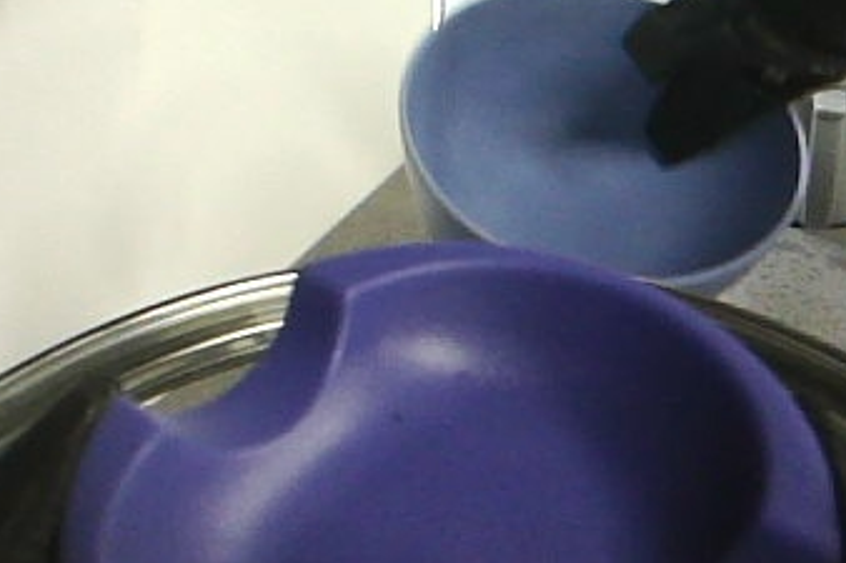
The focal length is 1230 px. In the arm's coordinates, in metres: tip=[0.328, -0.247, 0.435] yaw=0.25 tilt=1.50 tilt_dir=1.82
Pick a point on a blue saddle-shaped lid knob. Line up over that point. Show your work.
Blue saddle-shaped lid knob: at (504, 521)
Where the gripper would land: (437, 470)
Error right in the image ≈ 0.005 m
Error up in the image ≈ -0.017 m
Image right, in the arm's axes = (cos(yaw), sin(yaw)) = (cos(0.25), sin(0.25)) = (0.969, 0.247)
Image up, in the arm's axes = (-sin(yaw), cos(yaw)) = (-0.247, 0.969)
Move = error right × image right + error up × image up = 0.005 × (0.969, 0.247) + (-0.017) × (-0.247, 0.969) = (0.009, -0.015) m
Goal = tip + move = (0.328, -0.247) + (0.009, -0.015) = (0.337, -0.262) m
Length of the move = √(0.009² + (-0.015)²) = 0.017 m
Lined up before moving (within 0.02 m)? 0.017 < 0.02, so yes
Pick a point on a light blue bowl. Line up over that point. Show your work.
Light blue bowl: at (526, 101)
Where the gripper would land: (437, 470)
Error right in the image ≈ 0.032 m
Error up in the image ≈ 0.365 m
Image right, in the arm's axes = (cos(yaw), sin(yaw)) = (cos(0.25), sin(0.25)) = (0.969, 0.247)
Image up, in the arm's axes = (-sin(yaw), cos(yaw)) = (-0.247, 0.969)
Move = error right × image right + error up × image up = 0.032 × (0.969, 0.247) + 0.365 × (-0.247, 0.969) = (-0.059, 0.362) m
Goal = tip + move = (0.328, -0.247) + (-0.059, 0.362) = (0.269, 0.115) m
Length of the move = √((-0.059)² + 0.362²) = 0.367 m
Lined up before moving (within 0.02 m)? 0.367 ≥ 0.02, so no
